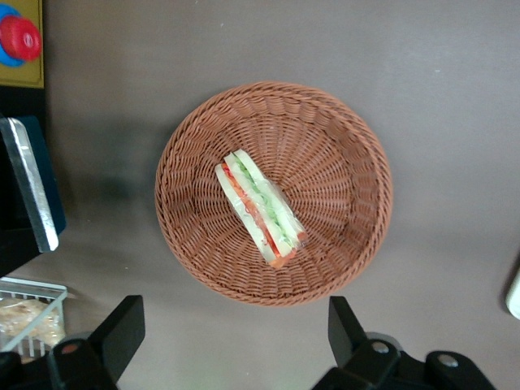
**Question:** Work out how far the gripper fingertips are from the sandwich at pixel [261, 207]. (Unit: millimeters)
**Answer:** about 196 millimeters

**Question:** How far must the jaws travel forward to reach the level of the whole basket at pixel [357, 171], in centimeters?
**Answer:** about 25 centimeters

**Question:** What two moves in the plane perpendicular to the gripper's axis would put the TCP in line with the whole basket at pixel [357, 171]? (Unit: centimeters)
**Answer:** right 13 centimeters and up 5 centimeters

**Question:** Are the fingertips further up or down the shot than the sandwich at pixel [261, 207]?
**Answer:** down

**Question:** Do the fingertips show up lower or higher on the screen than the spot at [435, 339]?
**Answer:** higher

